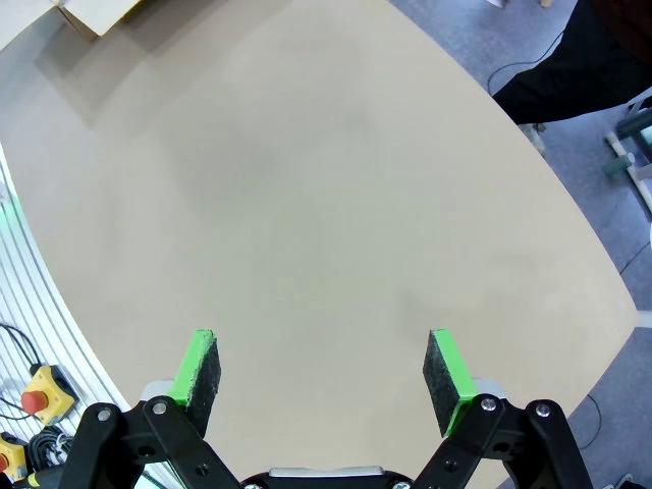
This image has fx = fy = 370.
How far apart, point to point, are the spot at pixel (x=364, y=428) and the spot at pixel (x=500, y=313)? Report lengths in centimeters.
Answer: The actual distance between the spot at pixel (x=364, y=428) and the spot at pixel (x=500, y=313) is close to 20.4 cm.
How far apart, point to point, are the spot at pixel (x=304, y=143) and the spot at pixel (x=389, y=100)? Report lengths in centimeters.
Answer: The actual distance between the spot at pixel (x=304, y=143) and the spot at pixel (x=389, y=100) is close to 11.8 cm.
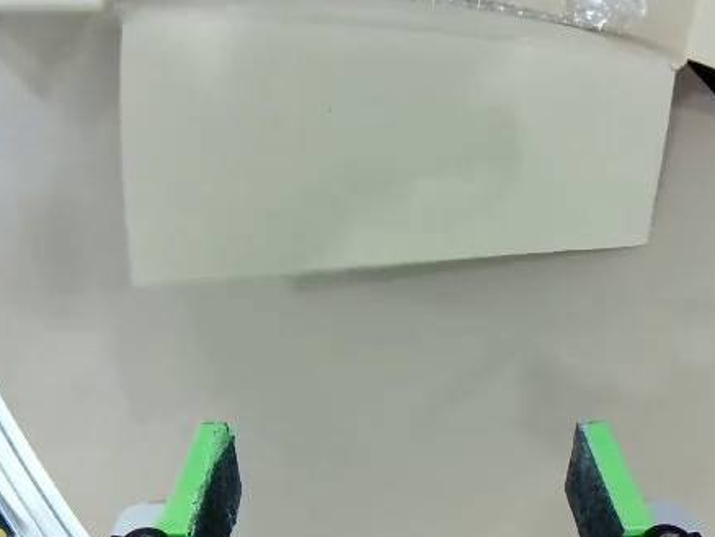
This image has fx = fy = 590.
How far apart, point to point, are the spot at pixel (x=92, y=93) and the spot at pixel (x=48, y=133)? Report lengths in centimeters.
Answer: The actual distance between the spot at pixel (x=92, y=93) and the spot at pixel (x=48, y=133) is close to 5.1 cm.
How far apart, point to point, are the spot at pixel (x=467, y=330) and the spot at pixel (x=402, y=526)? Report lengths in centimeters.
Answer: The actual distance between the spot at pixel (x=467, y=330) and the spot at pixel (x=402, y=526) is close to 14.0 cm.
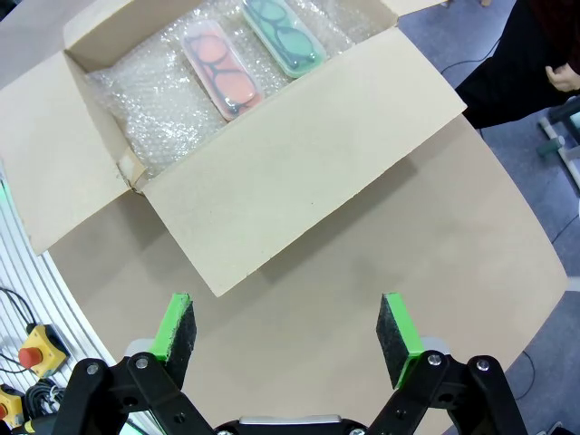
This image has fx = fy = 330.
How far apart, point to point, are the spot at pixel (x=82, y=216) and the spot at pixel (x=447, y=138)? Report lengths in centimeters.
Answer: The actual distance between the spot at pixel (x=82, y=216) and the spot at pixel (x=447, y=138) is close to 45.7 cm.
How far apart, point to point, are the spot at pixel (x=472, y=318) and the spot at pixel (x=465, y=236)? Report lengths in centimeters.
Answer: The actual distance between the spot at pixel (x=472, y=318) and the spot at pixel (x=465, y=236) is close to 11.2 cm.
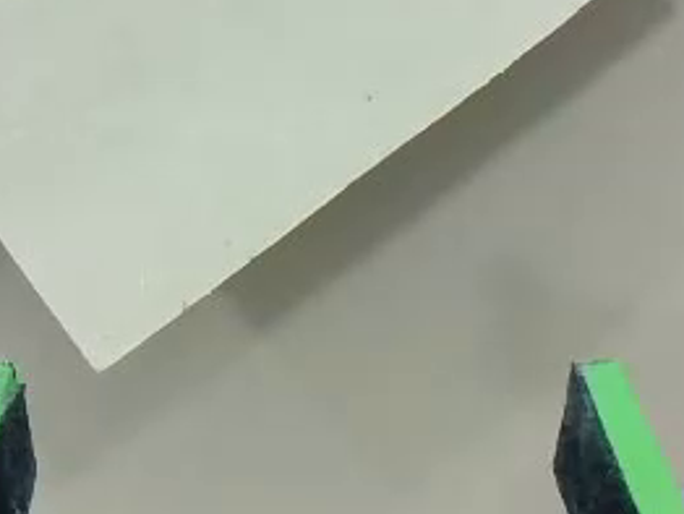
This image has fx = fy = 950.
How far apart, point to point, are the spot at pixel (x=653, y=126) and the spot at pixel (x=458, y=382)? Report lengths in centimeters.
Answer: The actual distance between the spot at pixel (x=653, y=126) and the spot at pixel (x=458, y=382) is close to 14.2 cm.
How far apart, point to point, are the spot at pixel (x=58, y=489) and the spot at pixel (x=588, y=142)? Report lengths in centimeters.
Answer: The actual distance between the spot at pixel (x=58, y=489) and the spot at pixel (x=588, y=142) is close to 27.4 cm.
